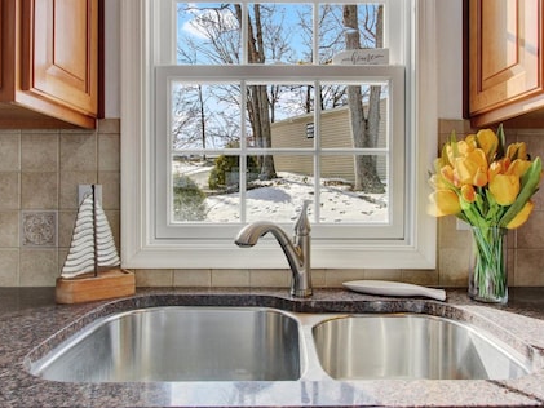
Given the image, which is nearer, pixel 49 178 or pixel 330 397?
pixel 330 397

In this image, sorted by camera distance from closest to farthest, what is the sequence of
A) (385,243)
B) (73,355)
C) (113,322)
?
(73,355), (113,322), (385,243)

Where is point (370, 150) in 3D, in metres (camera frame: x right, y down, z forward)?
(0.32, -0.18, 1.45)

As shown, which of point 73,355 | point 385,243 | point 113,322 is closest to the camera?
point 73,355

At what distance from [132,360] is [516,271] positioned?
3.87 feet

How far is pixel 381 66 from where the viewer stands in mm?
1422

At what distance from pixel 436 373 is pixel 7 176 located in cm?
137

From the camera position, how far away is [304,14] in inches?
58.0

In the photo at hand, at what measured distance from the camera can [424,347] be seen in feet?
3.98

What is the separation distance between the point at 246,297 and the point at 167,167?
495 millimetres

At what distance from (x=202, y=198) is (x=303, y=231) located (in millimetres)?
399

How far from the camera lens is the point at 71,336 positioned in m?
1.04

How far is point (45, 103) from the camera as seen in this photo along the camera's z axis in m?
1.07

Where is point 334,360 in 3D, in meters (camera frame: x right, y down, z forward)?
(0.17, 0.42, 1.20)

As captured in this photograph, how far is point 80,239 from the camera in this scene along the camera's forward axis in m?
1.24

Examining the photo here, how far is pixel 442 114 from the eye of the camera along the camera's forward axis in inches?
54.1

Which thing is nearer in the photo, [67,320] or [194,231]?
[67,320]

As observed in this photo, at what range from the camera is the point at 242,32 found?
1.47 metres

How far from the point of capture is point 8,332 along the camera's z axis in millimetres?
984

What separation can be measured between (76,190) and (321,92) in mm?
837

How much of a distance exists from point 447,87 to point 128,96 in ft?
3.27

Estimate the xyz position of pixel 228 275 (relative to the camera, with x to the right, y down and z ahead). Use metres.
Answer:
(-0.14, 0.22, 1.40)

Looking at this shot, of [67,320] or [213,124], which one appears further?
[213,124]
